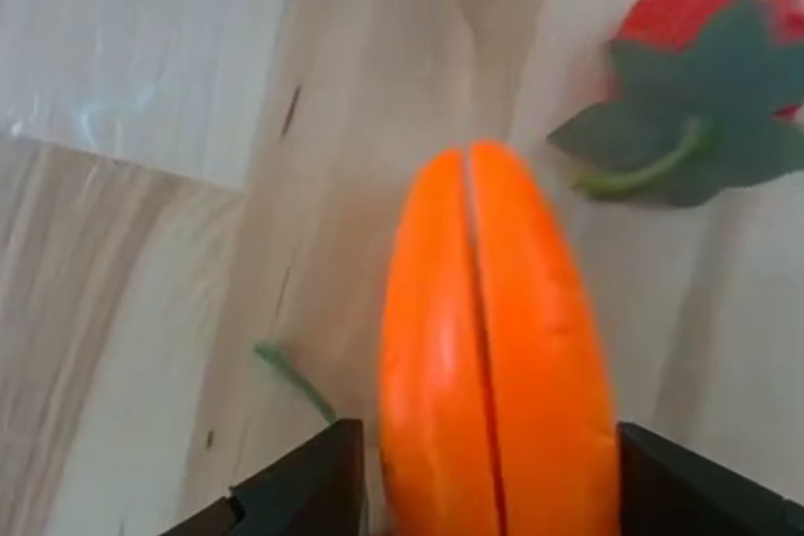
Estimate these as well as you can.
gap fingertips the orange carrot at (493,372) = 2.9 centimeters
